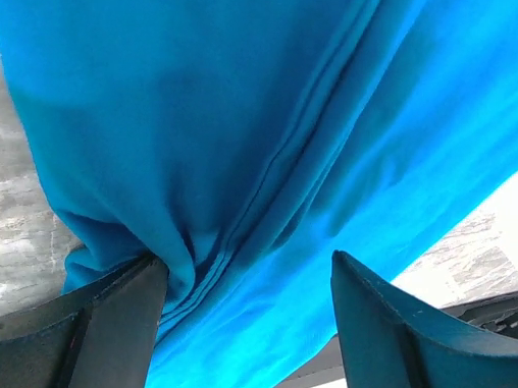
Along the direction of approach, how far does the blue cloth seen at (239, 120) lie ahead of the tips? Moving straight along its axis, the tool tip reaches the level of the blue cloth seen at (239, 120) after 0.8cm.
